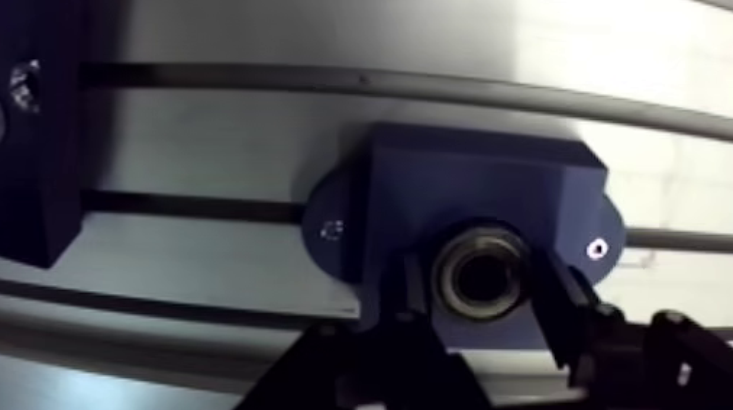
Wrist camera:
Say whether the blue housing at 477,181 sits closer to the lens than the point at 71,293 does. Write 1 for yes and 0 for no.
1
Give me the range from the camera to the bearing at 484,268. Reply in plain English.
It's about 0.174 meters away.
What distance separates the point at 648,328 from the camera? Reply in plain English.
Looks like 0.128 meters.
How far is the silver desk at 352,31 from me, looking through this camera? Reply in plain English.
Close to 0.171 meters.
